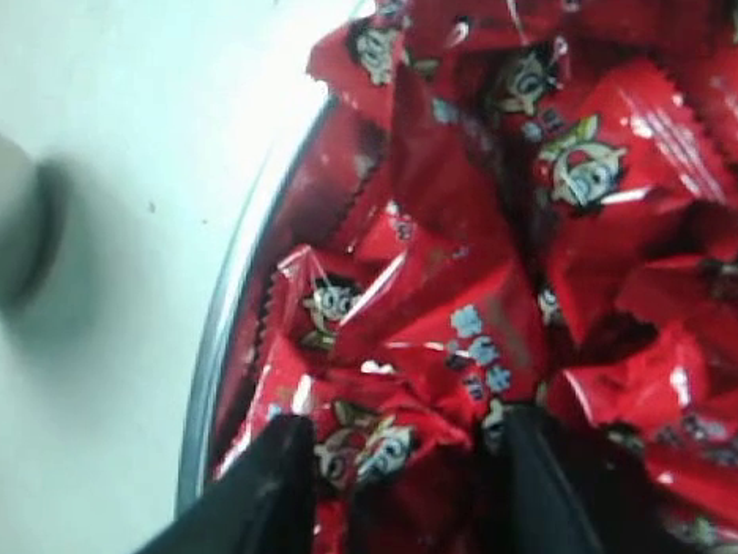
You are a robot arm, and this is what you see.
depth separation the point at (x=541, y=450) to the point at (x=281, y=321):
5.5 cm
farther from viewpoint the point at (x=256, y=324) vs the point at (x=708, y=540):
the point at (x=256, y=324)
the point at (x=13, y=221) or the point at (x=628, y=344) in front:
the point at (x=628, y=344)
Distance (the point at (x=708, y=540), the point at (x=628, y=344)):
2.9 cm
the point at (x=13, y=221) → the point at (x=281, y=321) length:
15.7 cm
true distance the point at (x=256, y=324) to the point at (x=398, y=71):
6.4 cm
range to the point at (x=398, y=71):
11.7 cm
